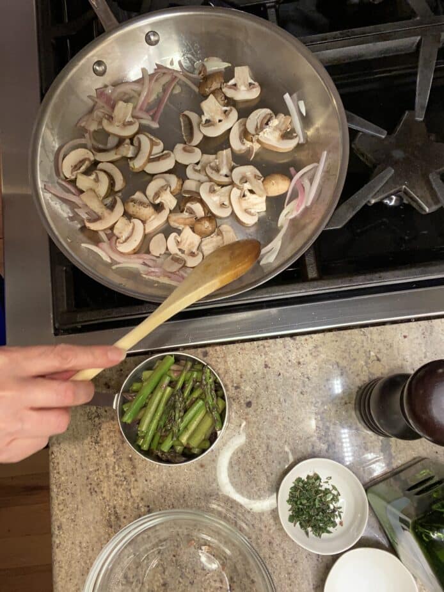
* **the stainless steel skillet est. width:** 0.30 metres
* **the metal cup of asparagus span across:** 0.11 metres
* **measured distance the stainless steel skillet at pixel (193, 46) to the wooden spoon at pixel (191, 291):** 0.30 metres
* **the white bowl at pixel (347, 504) grip opening:** 0.09 metres
* **distance the white bowl at pixel (347, 504) to the metal cup of asparagus at pixel (172, 408):** 0.19 metres
